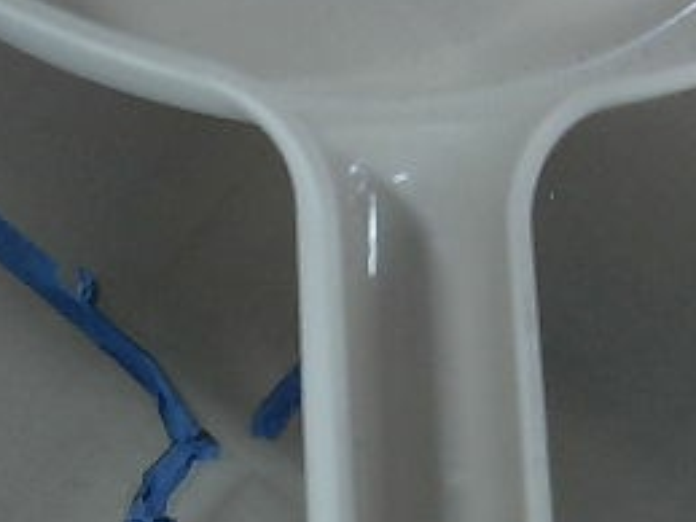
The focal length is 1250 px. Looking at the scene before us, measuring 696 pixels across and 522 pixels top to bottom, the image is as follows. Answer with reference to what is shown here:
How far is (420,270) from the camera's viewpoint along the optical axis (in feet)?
0.524

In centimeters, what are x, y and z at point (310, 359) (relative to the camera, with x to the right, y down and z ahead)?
(-0.5, 1.2, 15.2)

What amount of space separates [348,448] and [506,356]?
0.078 ft

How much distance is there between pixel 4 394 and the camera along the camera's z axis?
13.48 inches

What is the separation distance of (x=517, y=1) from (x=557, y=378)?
15.6 centimetres

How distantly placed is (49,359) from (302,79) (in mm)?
155

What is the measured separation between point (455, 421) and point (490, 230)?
0.98 inches

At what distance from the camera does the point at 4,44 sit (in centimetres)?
34.7

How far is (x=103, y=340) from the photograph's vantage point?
13.59 inches

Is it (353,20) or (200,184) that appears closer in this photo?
(353,20)

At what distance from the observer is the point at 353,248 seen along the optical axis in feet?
0.520

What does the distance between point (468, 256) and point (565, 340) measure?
0.683 feet

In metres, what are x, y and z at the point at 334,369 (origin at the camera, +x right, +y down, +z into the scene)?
(-0.002, 0.013, 0.150)

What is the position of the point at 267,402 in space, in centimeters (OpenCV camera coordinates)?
(-2.3, 4.0, 35.1)

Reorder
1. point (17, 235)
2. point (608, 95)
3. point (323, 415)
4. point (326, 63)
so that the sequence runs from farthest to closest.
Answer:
point (17, 235) > point (326, 63) > point (608, 95) > point (323, 415)

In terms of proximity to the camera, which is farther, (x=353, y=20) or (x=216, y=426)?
(x=216, y=426)

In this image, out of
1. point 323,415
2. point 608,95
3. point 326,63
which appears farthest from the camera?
point 326,63

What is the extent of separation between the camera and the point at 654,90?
6.94 inches

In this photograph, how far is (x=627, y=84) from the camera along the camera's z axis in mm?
174

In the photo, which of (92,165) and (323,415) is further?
(92,165)

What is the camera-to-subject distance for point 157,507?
345mm

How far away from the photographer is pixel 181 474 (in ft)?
1.135

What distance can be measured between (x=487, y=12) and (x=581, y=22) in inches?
0.67
